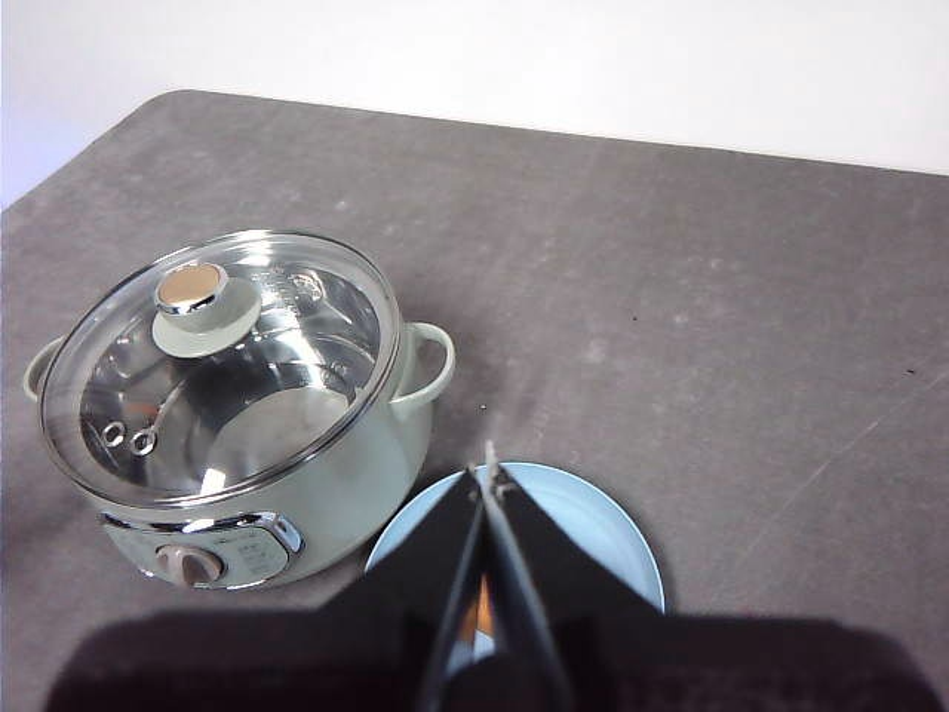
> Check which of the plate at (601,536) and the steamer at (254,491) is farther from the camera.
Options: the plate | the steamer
the plate
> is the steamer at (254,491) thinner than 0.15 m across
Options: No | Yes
No
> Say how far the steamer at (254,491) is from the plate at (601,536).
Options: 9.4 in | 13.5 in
9.4 in
